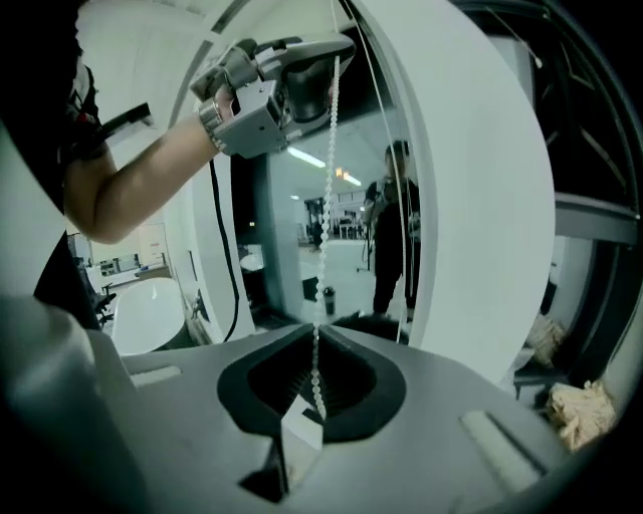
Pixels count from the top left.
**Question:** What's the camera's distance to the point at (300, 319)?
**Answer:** About 87.8 centimetres.

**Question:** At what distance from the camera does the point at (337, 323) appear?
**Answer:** About 74.1 centimetres.

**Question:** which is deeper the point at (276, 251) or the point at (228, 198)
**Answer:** The point at (276, 251).

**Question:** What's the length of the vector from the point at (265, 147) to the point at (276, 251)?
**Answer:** About 75.9 centimetres.

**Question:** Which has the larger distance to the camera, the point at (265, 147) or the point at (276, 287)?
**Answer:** The point at (276, 287).

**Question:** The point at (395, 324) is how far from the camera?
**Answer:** About 62.5 centimetres.

